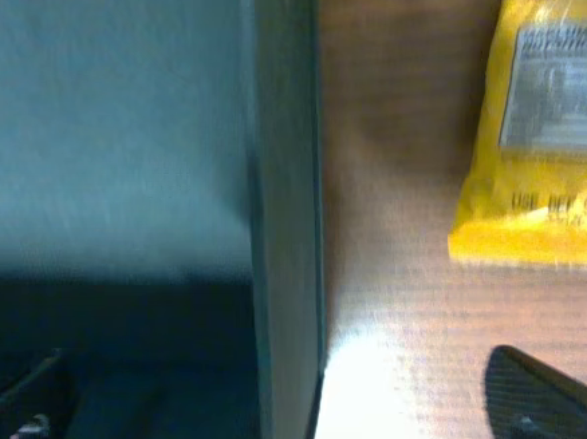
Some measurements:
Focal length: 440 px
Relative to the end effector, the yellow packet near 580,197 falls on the right.
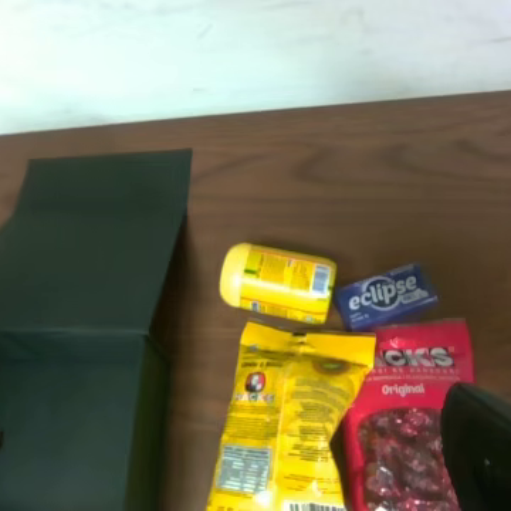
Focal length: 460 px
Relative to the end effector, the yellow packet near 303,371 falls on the right.
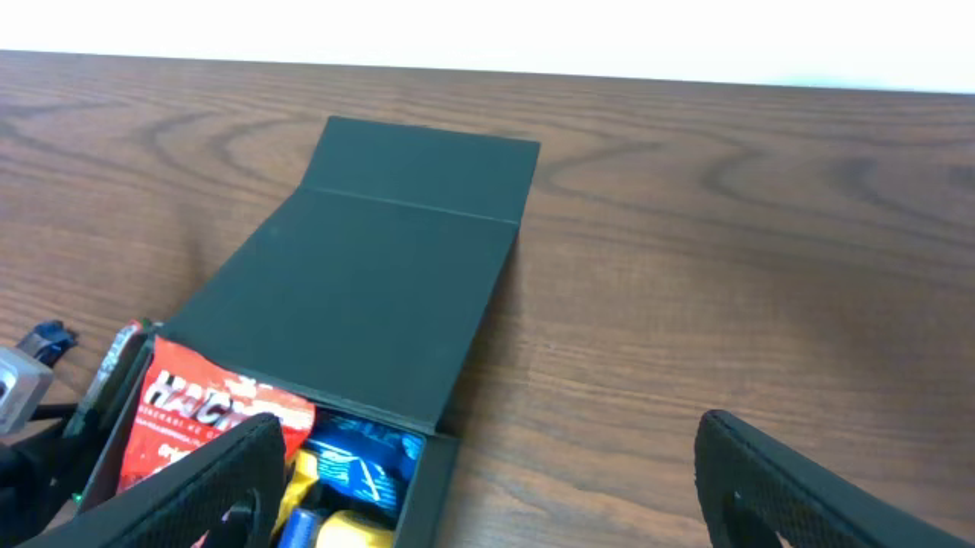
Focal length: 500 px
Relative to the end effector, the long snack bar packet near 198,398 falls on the left.
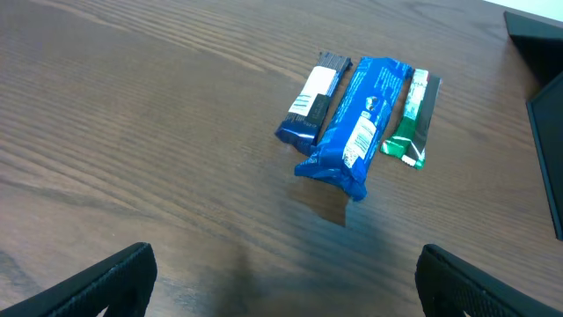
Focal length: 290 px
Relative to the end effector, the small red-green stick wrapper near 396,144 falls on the right.
